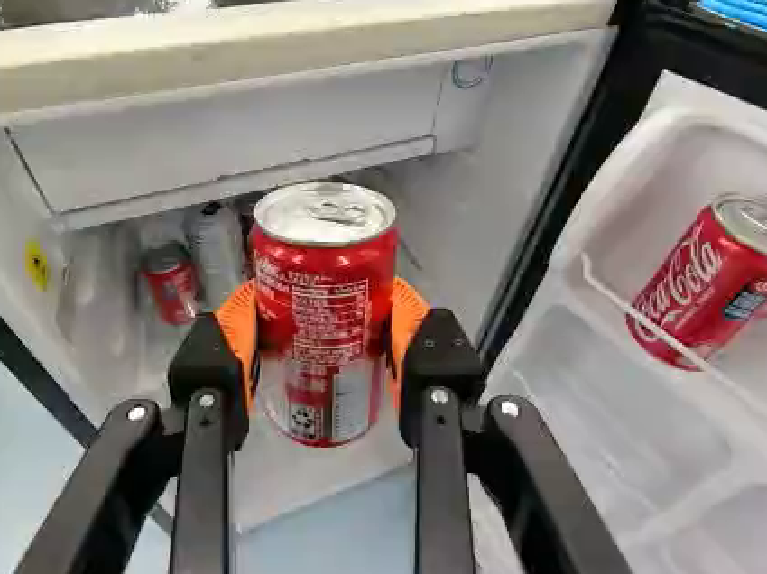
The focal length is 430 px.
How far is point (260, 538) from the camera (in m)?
0.723
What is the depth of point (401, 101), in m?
0.370
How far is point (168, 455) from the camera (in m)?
0.118
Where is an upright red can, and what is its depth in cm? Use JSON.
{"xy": [320, 246], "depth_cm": 14.4}
